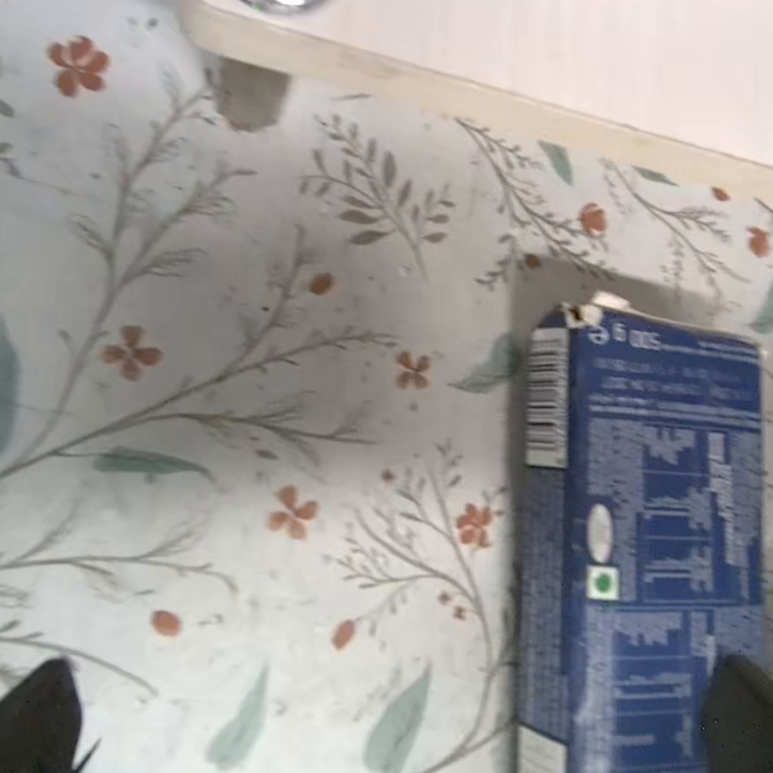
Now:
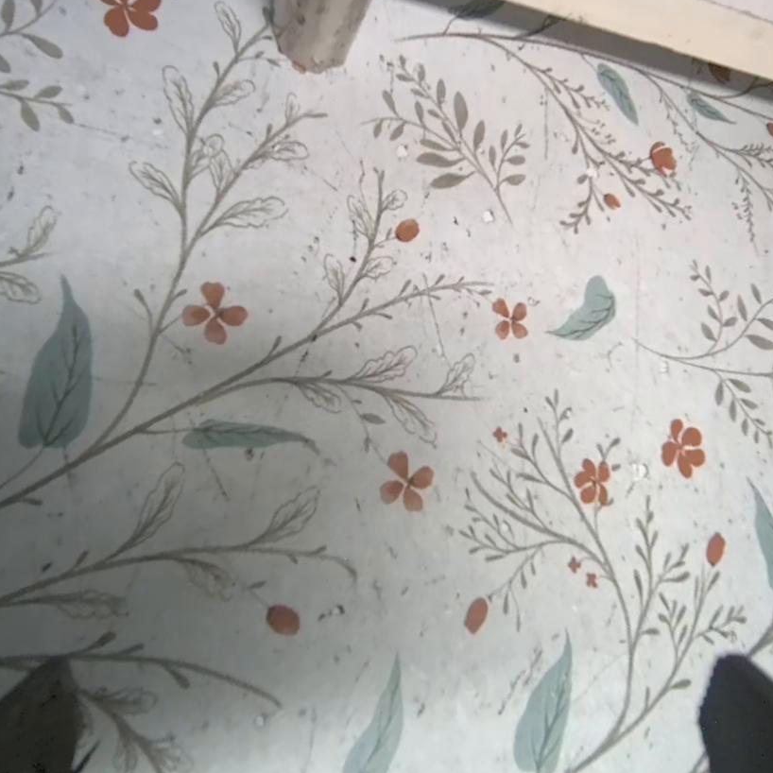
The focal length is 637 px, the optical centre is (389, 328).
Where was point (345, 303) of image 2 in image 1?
[254, 349]
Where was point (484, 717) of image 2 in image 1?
[340, 722]
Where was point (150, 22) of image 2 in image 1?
[97, 82]
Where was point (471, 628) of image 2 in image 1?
[337, 645]
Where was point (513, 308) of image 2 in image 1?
[417, 360]
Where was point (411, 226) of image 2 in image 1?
[326, 279]
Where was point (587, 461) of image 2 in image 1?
[470, 506]
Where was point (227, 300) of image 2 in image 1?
[143, 341]
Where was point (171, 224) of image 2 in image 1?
[99, 271]
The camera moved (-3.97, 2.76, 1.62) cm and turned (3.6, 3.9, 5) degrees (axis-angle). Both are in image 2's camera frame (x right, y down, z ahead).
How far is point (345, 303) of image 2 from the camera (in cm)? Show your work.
In image 1: (254, 349)
Lens distortion: small
Corrected for the turn = (254, 349) rotated by (-3.6, -3.9, -5) degrees = (211, 404)
Parallax in x = 211 - 345 = -134 px
Pixels from centre = 211 - 389 = -178 px
Depth = (focal length × move right - pixels from centre × move ahead) / parallax = (637 × (-3.97) - (-178) × 1.62) / (-134) = (-2528.89 - (-288.36)) / (-134) = -2240.53 / (-134) = 16.7 cm
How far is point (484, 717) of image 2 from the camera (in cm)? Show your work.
In image 1: (340, 722)
Lens distortion: small, but non-square pixels can throw off triangulation
Depth ≈ 15.6 cm
